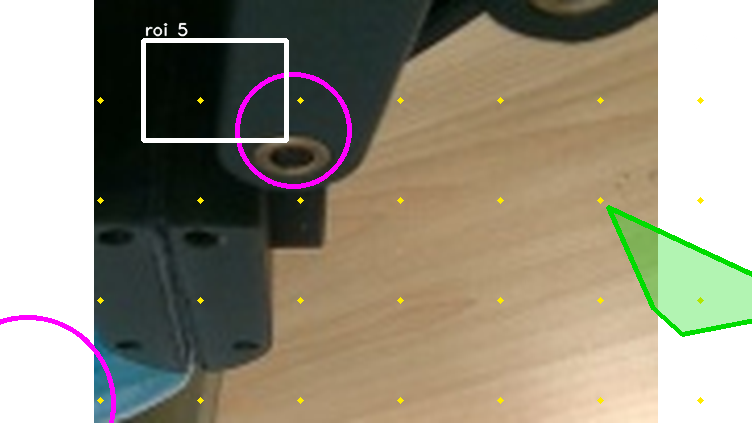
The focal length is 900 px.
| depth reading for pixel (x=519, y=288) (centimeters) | 35 |
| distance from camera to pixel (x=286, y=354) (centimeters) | 39 |
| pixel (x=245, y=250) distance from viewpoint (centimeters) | 9 |
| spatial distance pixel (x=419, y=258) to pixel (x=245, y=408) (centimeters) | 13 |
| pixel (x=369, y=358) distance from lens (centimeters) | 39 |
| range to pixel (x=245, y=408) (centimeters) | 42 |
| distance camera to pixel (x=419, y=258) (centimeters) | 35 |
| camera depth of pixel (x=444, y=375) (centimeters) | 39 |
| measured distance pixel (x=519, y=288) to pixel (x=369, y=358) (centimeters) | 8 |
